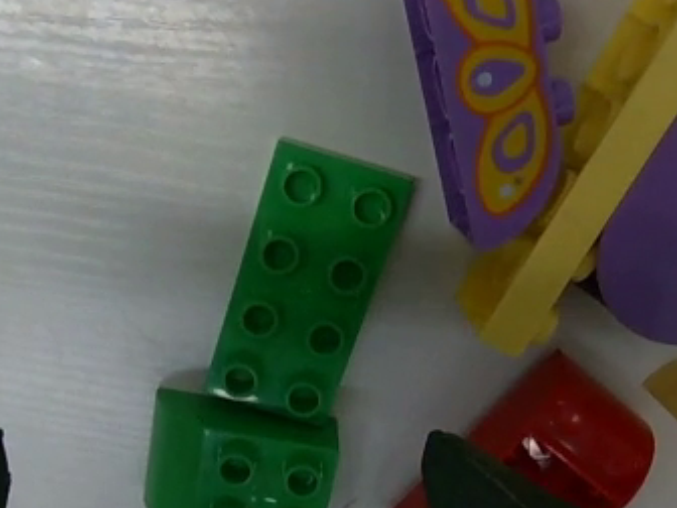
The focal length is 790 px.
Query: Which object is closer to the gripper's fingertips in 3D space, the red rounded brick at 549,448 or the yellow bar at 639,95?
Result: The red rounded brick.
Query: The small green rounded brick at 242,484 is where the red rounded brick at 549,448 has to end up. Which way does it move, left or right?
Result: Left.
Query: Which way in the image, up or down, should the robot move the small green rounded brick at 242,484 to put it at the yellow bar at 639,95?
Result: Up.
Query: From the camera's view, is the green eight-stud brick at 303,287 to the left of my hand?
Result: No.
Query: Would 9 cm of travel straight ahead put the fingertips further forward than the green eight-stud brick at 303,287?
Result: Yes.
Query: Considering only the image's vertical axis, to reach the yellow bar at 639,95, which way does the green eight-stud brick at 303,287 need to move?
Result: Up.
